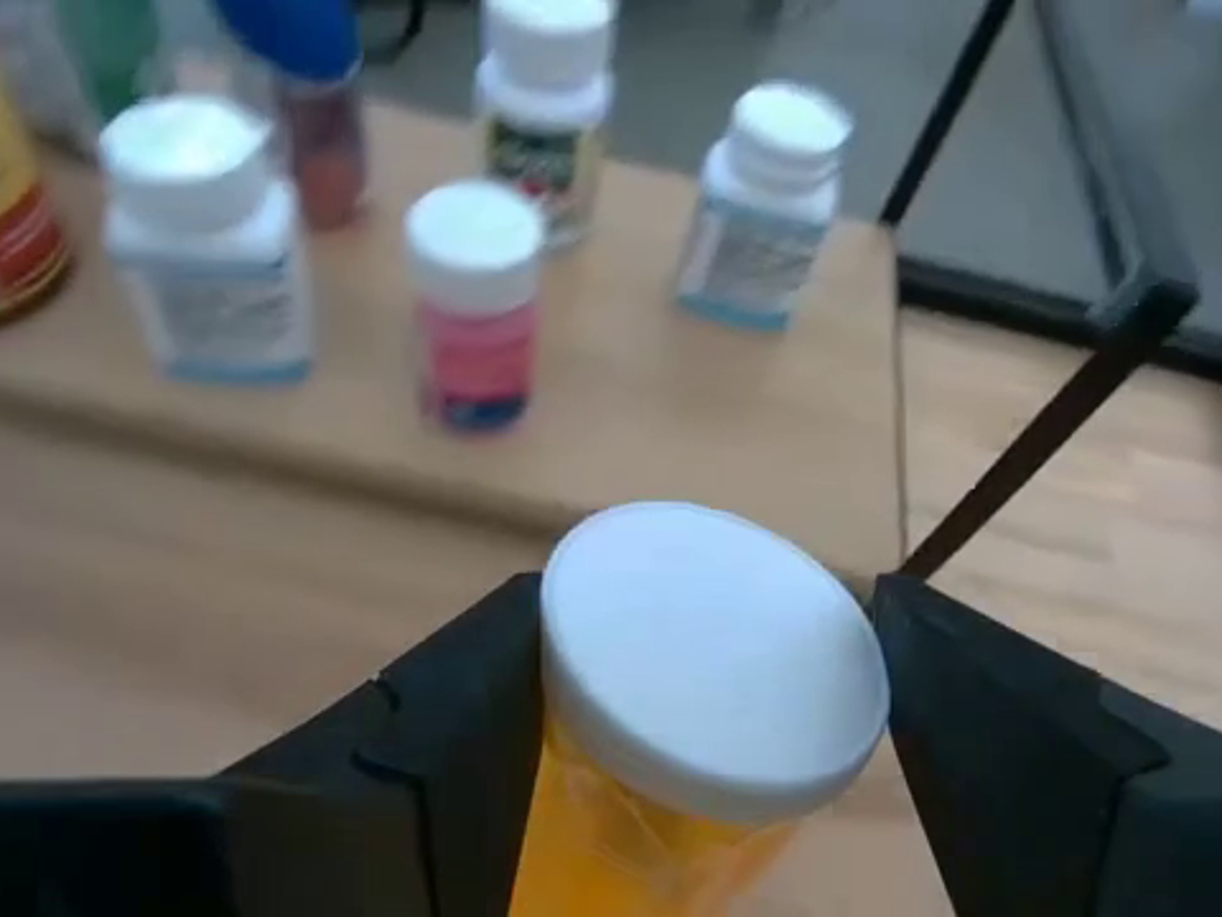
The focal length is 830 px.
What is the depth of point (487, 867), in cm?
7.7
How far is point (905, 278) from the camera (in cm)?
42.3
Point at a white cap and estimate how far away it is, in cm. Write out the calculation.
Location: (714, 673)
Opposite edges: (544, 582), (871, 746)
Span in the image = √((871 - 544)² + (746 - 582)²) = 366 px
Actual span ≈ 4.1 cm
Distance = focal length × actual span / span in the image = 830 × 4.1 / 366 = 9.3 cm
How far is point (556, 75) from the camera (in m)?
0.287
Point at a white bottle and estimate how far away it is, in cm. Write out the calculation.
Location: (204, 243)
Opposite edges: (182, 94), (223, 379)
Span in the image = √((223 - 182)² + (379 - 94)²) = 288 px
Actual span ≈ 8.7 cm
Distance = focal length × actual span / span in the image = 830 × 8.7 / 288 = 25.1 cm
